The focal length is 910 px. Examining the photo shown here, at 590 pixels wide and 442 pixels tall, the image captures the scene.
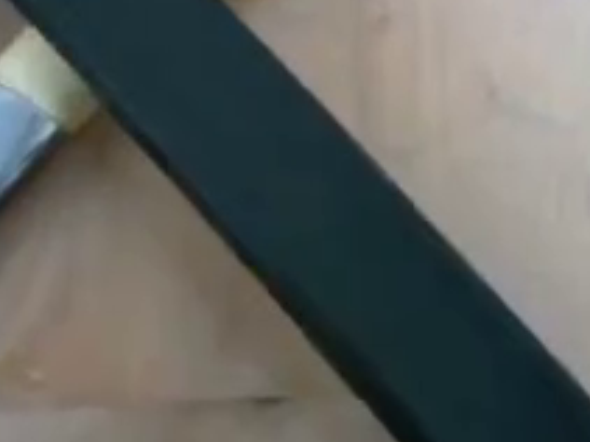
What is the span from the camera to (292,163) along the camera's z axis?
0.337 feet

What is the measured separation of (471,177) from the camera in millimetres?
113

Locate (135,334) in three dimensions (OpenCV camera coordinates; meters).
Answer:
(-0.017, 0.013, 0.108)

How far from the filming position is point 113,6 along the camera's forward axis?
0.109m

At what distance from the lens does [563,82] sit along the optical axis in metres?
0.117

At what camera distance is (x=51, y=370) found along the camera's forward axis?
10.6 cm

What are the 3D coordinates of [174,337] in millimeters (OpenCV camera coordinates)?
(-13, 13, 108)

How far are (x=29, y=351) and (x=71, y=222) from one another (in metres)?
0.015

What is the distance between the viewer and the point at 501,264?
0.110 metres

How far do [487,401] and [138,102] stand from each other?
0.049 m

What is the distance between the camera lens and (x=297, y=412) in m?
0.105

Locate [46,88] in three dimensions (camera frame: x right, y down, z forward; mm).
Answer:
(-26, -14, 111)

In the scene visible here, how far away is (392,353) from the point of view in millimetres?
96

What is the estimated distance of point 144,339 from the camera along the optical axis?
0.108m
